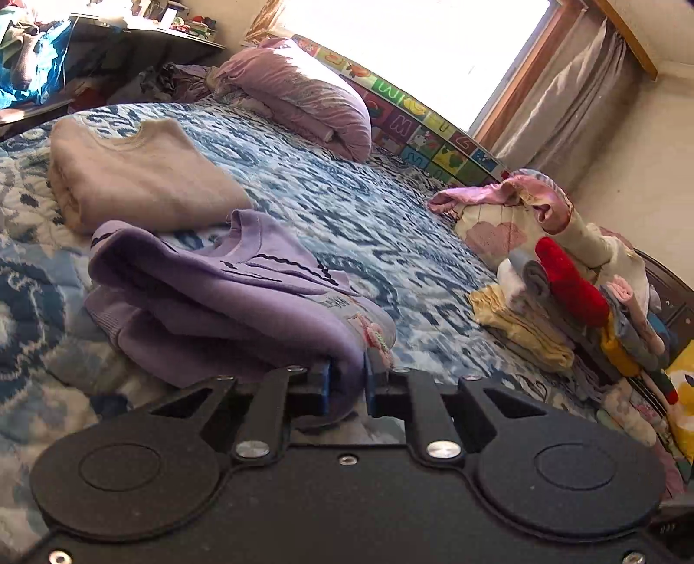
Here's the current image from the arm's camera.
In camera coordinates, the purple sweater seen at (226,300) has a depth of 0.13 m.
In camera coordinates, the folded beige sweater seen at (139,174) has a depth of 0.30 m.
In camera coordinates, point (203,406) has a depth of 0.07 m.
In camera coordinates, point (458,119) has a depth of 1.74 m.
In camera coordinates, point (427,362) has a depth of 0.38 m.
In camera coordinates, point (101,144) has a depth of 0.33 m.
